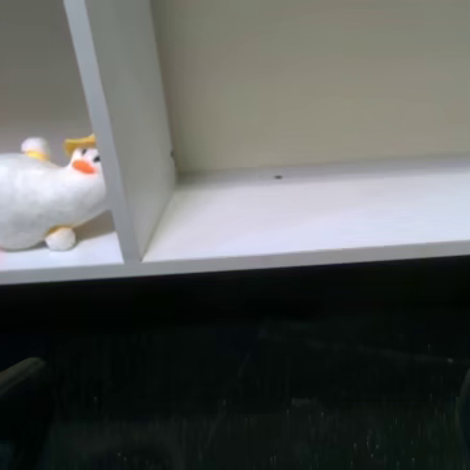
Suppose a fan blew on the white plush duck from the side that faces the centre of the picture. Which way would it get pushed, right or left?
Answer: left
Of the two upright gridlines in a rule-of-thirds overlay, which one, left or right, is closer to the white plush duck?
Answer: left
